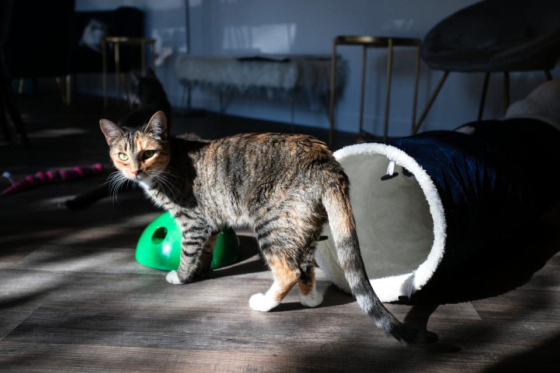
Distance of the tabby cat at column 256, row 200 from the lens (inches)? 43.4 inches
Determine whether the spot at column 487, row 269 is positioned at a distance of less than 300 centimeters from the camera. yes
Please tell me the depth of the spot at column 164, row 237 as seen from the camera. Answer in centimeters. 126.7 centimeters
